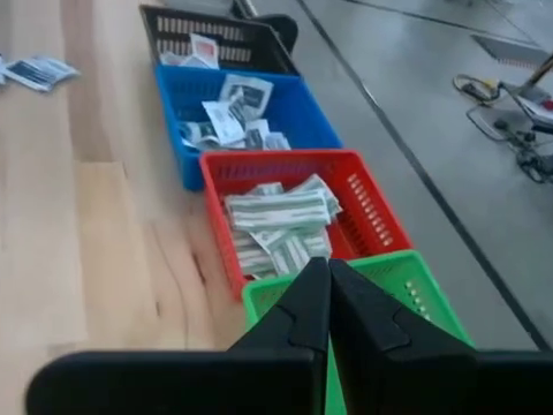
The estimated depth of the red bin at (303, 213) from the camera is 12.7 in.
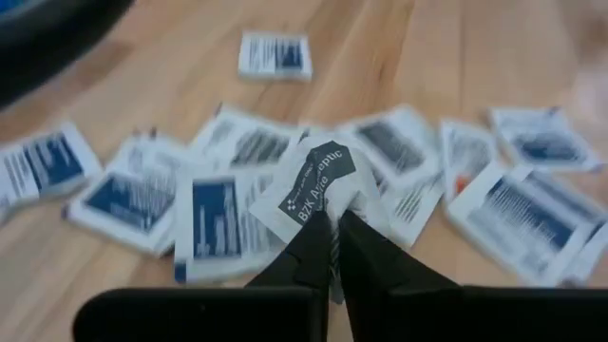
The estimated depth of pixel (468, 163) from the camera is 6.2 in.
